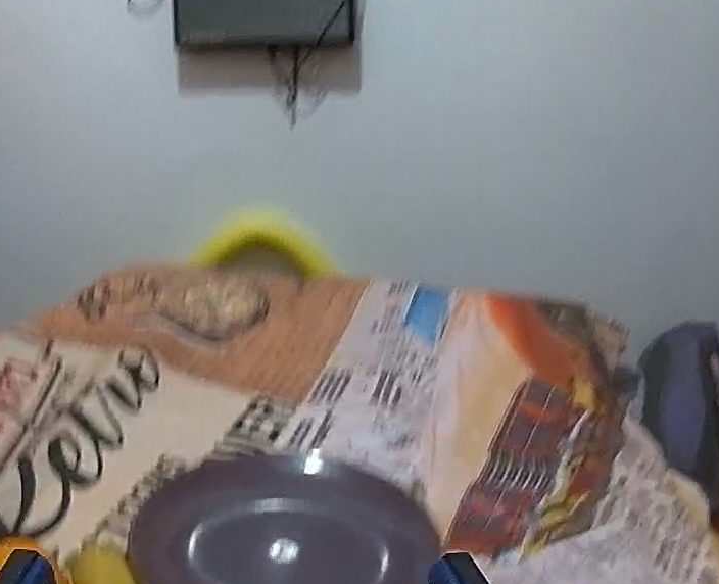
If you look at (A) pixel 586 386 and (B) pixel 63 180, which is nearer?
(A) pixel 586 386

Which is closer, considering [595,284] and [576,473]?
[576,473]

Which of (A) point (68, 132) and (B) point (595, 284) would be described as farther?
(B) point (595, 284)

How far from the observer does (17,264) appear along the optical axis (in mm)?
1503

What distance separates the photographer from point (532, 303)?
2.453ft

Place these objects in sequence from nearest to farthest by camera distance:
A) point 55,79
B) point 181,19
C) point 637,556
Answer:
point 637,556
point 181,19
point 55,79

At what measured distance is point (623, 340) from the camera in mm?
804

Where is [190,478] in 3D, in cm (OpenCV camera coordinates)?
(-11.6, 12.8, 41.1)

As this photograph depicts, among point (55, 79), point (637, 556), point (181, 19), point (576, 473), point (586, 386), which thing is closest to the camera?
point (637, 556)

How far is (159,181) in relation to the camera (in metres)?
1.452

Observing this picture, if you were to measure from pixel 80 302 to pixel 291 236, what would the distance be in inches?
32.53

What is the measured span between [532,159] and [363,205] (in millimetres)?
418

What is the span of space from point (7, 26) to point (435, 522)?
1543mm

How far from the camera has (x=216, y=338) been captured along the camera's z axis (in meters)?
0.645

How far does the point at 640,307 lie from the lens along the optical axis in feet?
5.049

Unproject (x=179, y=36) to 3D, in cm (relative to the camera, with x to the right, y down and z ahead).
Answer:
(-36.6, -57.7, 127.9)

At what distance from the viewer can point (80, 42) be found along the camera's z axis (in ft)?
4.414

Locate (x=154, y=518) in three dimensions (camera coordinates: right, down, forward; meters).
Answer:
(-0.128, 0.142, 0.366)

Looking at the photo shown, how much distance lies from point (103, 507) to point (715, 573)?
44.2cm

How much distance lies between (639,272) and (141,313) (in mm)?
1283

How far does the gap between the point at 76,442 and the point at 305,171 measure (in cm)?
107.8

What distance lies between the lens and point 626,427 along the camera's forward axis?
0.573 m

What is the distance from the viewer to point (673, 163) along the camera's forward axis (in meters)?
1.424
